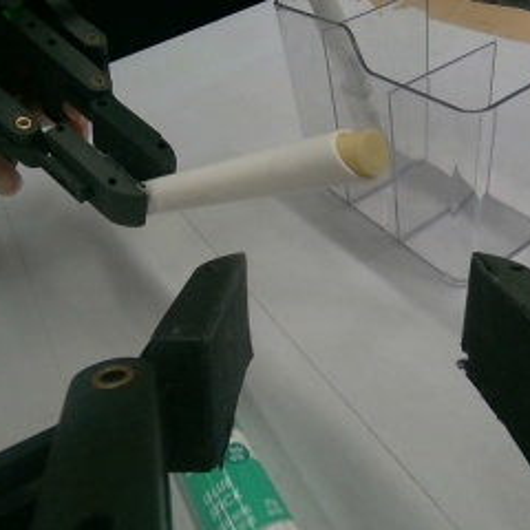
Tell me how wide the cream-white stick @ column 341, row 157 is. Reply in plain English.

Looks like 1.1 cm.

what depth is the organizer at
Reply in plain English.

It's roughly 19.5 cm from the lens.

How far from the organizer @ column 451, row 71 is the cream-white stick @ column 341, row 157? Reply in plain English.

Roughly 11.1 cm in a straight line.

